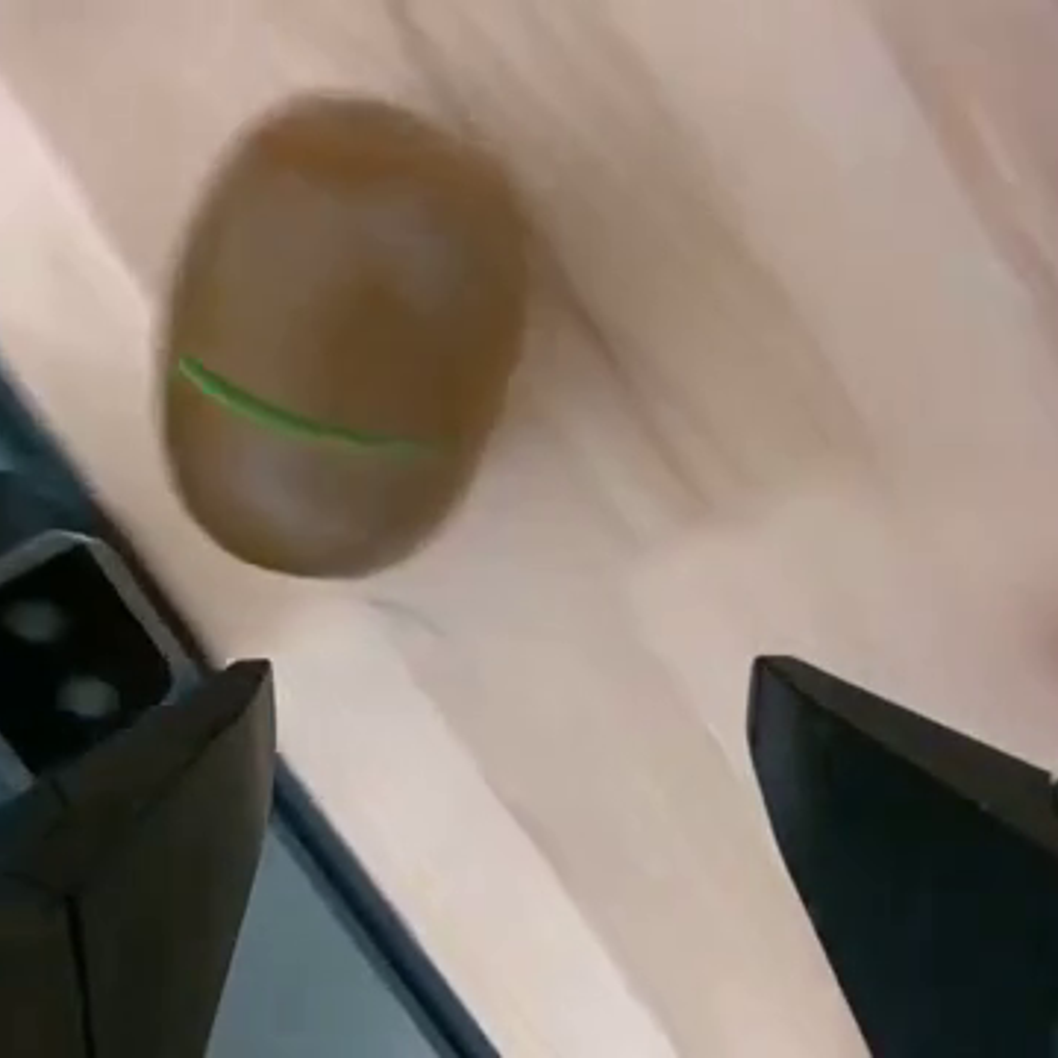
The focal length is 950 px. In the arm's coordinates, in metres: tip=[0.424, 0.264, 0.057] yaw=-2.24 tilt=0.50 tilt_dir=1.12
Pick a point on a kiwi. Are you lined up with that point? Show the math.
Kiwi: pixel (345, 327)
Where the gripper would land: (644, 515)
Gap right in the image ~ -0.030 m
Gap up in the image ~ 0.036 m
Image right, in the arm's axes = (cos(yaw), sin(yaw)) = (cos(-2.24), sin(-2.24)) = (-0.620, -0.784)
Image up, in the arm's axes = (-sin(yaw), cos(yaw)) = (0.784, -0.620)
Move = gap right * image right + gap up * image up = -0.030 * (-0.620, -0.784) + 0.036 * (0.784, -0.620) = (0.047, 0.001) m
New position = tip + move = (0.424, 0.264) + (0.047, 0.001) = (0.471, 0.265) m
Distance to move = sqrt(0.047**2 + 0.001**2) = 0.047 m
Lined up (within 0.02 m)? 0.047 >= 0.02, so no
